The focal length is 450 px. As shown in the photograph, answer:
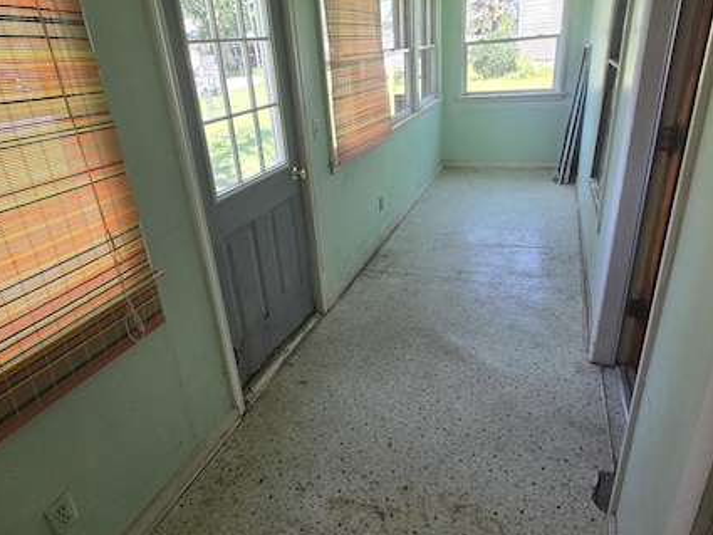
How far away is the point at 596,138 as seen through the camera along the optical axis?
9.92ft

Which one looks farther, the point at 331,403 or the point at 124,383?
the point at 331,403

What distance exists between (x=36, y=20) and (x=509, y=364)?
87.8 inches

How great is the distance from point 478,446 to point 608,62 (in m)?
2.37

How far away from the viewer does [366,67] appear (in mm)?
2906

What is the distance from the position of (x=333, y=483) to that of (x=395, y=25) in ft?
11.3

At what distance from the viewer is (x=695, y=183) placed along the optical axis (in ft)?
3.26

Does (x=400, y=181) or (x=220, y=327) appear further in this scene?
(x=400, y=181)

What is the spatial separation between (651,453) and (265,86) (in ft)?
6.22

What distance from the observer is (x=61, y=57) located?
3.61 ft

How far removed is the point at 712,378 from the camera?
30.0 inches

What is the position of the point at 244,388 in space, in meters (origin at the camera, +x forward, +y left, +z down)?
(2.14, 0.53, 0.55)

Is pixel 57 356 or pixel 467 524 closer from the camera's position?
pixel 57 356

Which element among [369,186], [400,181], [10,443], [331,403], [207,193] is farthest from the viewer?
[400,181]

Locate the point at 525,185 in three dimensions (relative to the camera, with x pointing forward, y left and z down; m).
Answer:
(4.66, -1.73, -0.87)

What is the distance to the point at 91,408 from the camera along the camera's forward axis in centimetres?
135

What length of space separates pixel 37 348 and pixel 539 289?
2.59m

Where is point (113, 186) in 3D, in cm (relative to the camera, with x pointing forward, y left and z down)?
(129, 72, -24)

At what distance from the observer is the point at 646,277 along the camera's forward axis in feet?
6.45

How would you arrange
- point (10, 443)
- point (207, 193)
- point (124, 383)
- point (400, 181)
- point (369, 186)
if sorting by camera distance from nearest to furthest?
point (10, 443), point (124, 383), point (207, 193), point (369, 186), point (400, 181)

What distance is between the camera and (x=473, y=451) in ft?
6.03

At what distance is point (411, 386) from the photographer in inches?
85.7

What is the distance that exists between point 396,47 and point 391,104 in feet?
1.66
